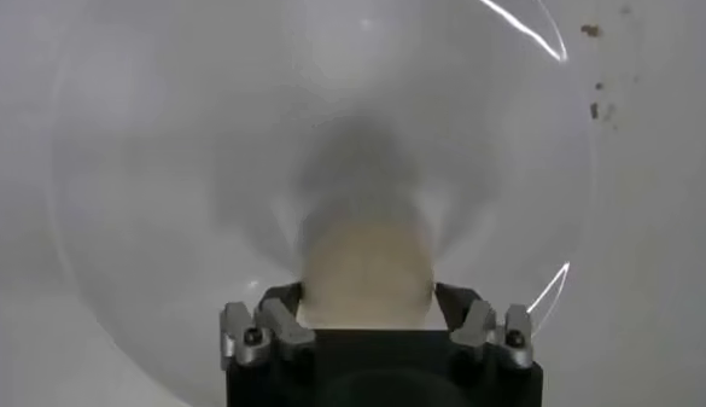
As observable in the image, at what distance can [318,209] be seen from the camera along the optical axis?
9.67 inches

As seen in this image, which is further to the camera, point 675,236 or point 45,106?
point 675,236

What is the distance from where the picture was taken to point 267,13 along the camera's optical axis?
23.3cm

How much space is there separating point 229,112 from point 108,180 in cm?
7.8

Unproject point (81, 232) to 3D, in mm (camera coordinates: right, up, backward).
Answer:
(-150, -16, -216)

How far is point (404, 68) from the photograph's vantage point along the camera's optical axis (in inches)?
9.85

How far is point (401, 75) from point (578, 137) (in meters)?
0.124

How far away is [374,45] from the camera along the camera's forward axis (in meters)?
0.246

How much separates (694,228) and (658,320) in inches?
2.82

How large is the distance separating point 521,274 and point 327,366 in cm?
17.0

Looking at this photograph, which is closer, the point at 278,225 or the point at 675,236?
the point at 278,225

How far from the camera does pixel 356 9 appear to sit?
24.2cm

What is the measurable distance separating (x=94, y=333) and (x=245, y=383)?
0.501 ft

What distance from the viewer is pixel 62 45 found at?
0.226m

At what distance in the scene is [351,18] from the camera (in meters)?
0.242

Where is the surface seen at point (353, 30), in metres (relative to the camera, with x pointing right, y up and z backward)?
(0.000, 0.107, -0.243)

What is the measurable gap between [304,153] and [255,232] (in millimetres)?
57

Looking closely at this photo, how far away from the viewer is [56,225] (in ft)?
0.697

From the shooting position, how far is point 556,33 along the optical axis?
0.850ft

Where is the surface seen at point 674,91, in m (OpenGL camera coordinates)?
(0.230, 0.081, -0.281)
